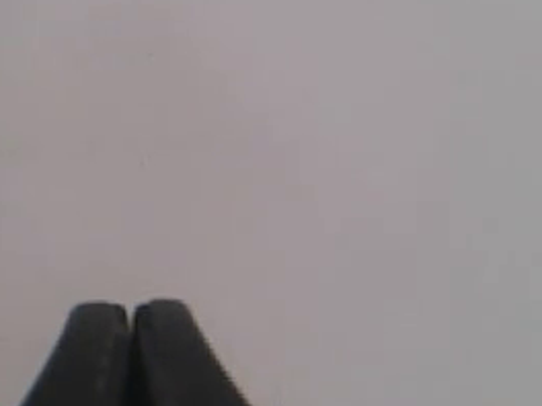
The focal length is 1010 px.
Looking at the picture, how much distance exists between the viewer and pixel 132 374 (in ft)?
0.328

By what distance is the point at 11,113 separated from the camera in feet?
2.064

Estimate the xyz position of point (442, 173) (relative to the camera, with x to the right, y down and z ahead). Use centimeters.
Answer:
(9.9, -1.8, 61.7)

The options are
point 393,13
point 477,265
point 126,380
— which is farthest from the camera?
point 477,265

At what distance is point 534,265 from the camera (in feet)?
2.067

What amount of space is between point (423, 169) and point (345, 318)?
4.23 inches

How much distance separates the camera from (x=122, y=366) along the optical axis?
101 mm

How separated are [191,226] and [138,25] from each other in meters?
0.132

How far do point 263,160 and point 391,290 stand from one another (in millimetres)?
110

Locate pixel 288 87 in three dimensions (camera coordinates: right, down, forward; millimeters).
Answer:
(11, -69, 608)

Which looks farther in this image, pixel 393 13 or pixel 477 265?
pixel 477 265

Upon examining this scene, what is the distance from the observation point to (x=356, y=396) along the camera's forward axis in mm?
669

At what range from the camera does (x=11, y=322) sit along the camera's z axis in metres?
0.679

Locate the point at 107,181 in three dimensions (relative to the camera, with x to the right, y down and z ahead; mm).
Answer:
(-103, -13, 638)

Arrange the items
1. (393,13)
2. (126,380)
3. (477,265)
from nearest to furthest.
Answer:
1. (126,380)
2. (393,13)
3. (477,265)

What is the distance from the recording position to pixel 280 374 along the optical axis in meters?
0.669

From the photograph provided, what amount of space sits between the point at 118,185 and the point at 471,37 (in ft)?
0.753

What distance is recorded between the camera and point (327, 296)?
2.128 ft

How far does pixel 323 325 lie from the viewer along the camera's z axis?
0.656m

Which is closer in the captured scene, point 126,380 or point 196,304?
point 126,380

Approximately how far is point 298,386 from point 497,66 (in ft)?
0.774

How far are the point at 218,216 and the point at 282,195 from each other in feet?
0.138
